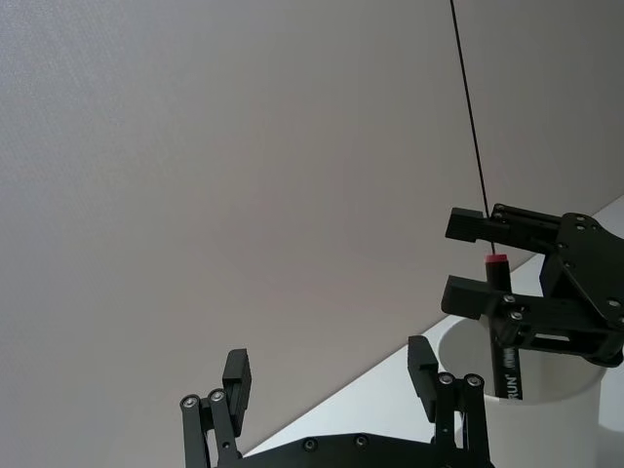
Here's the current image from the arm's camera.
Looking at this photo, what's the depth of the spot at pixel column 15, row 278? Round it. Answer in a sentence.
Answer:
I'd say 26 cm.
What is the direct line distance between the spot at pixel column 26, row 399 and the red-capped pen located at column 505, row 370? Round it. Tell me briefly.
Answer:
roughly 33 cm
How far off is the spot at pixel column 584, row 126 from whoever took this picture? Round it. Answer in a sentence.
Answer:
Its depth is about 55 cm.
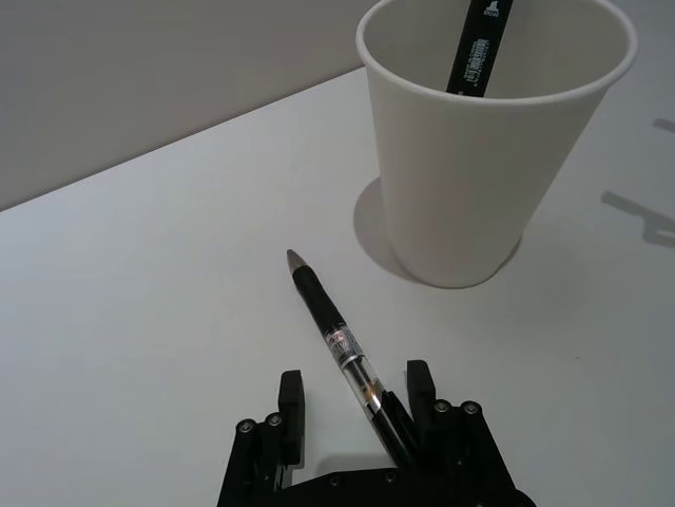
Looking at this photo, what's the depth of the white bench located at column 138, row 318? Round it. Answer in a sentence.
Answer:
I'd say 21 cm.
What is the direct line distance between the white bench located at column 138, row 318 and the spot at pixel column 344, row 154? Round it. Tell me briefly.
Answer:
roughly 15 cm
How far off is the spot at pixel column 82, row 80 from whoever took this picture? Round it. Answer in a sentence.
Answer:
Its depth is about 25 cm.
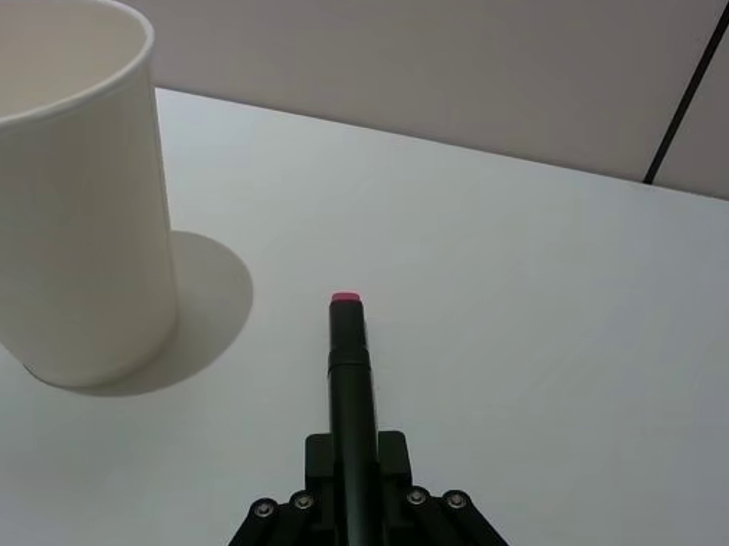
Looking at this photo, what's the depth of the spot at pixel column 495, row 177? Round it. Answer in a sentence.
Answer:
I'd say 31 cm.
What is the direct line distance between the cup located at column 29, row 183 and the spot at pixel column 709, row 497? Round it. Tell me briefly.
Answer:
roughly 24 cm
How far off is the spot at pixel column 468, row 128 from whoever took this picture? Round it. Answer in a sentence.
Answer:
Its depth is about 33 cm.
